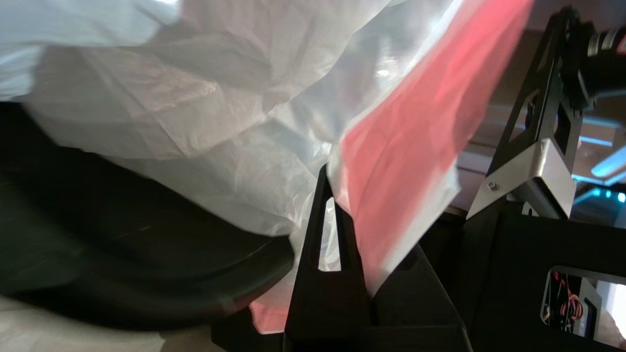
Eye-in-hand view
Question: What is the distance between the camera and point 520,150? Report lengths in mm. Use a full sentence.
Answer: The depth of point 520,150 is 383 mm.

Question: camera to point 584,258 distance pls
Report lengths in mm. Use a full sentence.
Answer: Relative to the camera, point 584,258 sits at a depth of 304 mm.

Question: How far does point 582,235 lie from the point of view of this shot? Report lengths in mm. Use a full sentence.
Answer: The camera is separated from point 582,235 by 313 mm.

Question: Check which of point 140,350 and point 541,327 is farther from the camera. Use a full sentence.
Answer: Depth comparison of point 140,350 and point 541,327: the farther is point 140,350.

Question: how far away is point 33,330 from the camera in this shot
Report lengths in mm. Use a full sentence.
Answer: Point 33,330 has a depth from the camera of 326 mm.

Question: the depth at point 551,122? Report lengths in mm. Use a full sentence.
Answer: The scene depth at point 551,122 is 396 mm.

